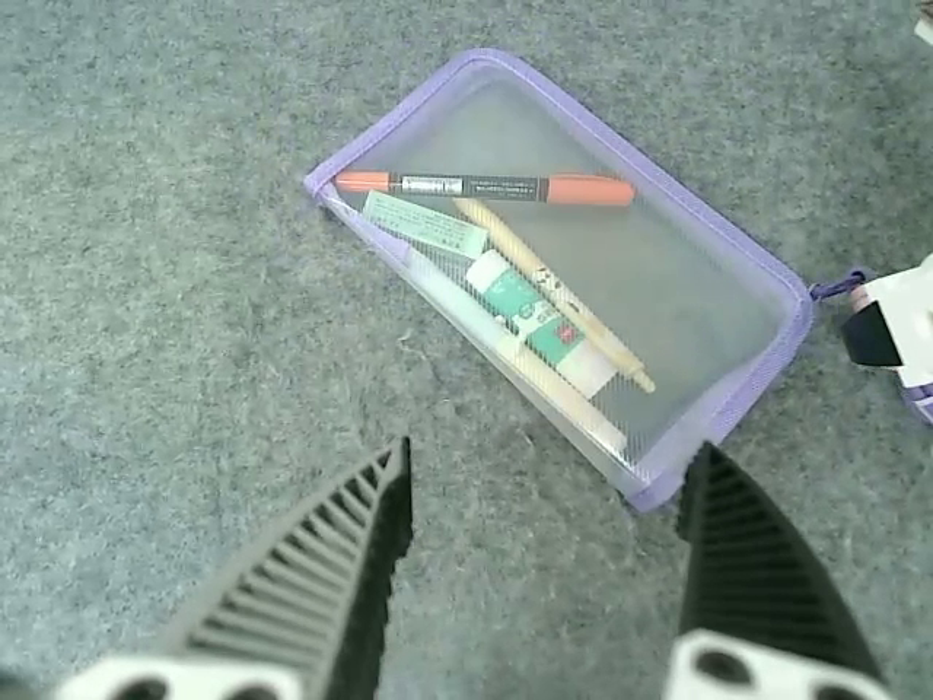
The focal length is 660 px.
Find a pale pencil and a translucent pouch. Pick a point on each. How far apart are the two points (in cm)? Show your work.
Pale pencil: pixel (513, 248), depth: about 32.2 cm
Translucent pouch: pixel (639, 320), depth: about 31.4 cm
Difference across the image: about 6.9 cm
Depth difference = 32.2 - 31.4 = 0.8 cm
Straight-line distance = sqrt(difference across the image^2 + depth difference^2) = sqrt(6.9^2 + 0.8^2) = 6.9 cm
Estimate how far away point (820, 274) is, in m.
0.32
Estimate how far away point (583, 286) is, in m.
0.32
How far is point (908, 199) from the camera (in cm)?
32.8
